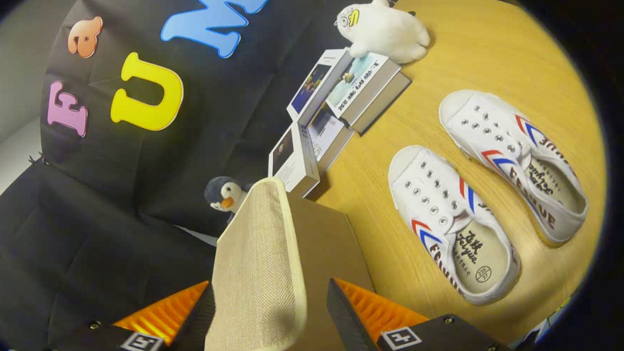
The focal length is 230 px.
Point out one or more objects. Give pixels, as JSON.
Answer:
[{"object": "storage box", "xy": [280, 262]}]

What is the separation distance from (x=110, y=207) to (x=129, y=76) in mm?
703

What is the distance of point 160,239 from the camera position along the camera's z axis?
86.5 centimetres

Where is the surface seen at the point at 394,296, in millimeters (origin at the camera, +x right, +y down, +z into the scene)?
(111, 166, 240)

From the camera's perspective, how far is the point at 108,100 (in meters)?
0.626

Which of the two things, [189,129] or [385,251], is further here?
[189,129]

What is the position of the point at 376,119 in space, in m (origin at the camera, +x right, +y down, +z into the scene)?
(0.128, -0.126, 0.434)

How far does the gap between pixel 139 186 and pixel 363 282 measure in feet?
3.545

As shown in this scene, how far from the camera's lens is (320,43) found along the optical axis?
2.287 ft

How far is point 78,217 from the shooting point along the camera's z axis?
2.022ft

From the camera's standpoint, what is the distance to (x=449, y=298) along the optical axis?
180mm

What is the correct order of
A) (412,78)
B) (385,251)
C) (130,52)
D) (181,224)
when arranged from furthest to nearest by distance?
(181,224) > (130,52) > (412,78) > (385,251)

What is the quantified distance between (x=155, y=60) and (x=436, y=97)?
0.869m

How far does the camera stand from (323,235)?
11.13 inches

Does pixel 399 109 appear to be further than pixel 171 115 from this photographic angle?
No

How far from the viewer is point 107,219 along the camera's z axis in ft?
2.402

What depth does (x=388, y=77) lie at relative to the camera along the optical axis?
1.225ft

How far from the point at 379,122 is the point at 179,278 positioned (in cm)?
100.1
